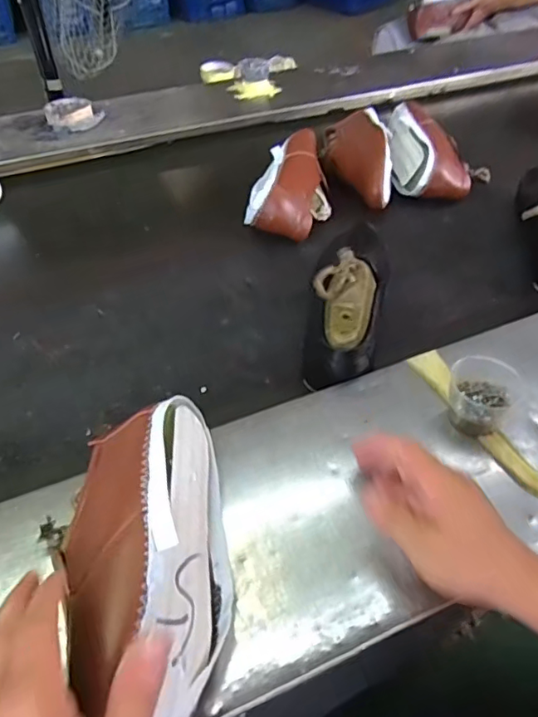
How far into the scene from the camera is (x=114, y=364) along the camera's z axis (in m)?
0.635

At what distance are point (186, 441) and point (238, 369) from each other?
0.681 feet

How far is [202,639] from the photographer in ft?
1.202

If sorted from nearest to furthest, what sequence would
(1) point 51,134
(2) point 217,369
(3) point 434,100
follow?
(2) point 217,369, (1) point 51,134, (3) point 434,100

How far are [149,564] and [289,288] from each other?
1.527 feet

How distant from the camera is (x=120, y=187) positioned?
940 mm

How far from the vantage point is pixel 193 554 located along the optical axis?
1.267 ft

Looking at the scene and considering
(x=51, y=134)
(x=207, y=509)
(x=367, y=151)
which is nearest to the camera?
(x=207, y=509)

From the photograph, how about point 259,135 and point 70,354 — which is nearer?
point 70,354

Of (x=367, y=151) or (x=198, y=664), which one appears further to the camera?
(x=367, y=151)

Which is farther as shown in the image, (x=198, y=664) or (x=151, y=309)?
(x=151, y=309)

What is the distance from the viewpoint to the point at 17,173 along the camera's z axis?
90.1cm

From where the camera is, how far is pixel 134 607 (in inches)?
12.66

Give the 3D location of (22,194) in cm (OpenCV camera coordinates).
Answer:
(-40.1, -26.6, 89.5)

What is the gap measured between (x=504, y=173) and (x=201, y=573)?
0.839 m

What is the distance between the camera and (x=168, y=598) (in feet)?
1.121

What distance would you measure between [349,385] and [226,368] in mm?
150

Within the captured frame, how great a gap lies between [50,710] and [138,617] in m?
0.079

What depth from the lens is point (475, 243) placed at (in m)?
0.794

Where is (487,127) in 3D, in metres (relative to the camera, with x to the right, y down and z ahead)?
(0.445, -0.470, 1.119)

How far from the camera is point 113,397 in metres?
0.603

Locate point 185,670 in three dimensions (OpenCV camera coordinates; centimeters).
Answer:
(-5.1, 19.2, 33.9)

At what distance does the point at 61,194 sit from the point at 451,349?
685mm
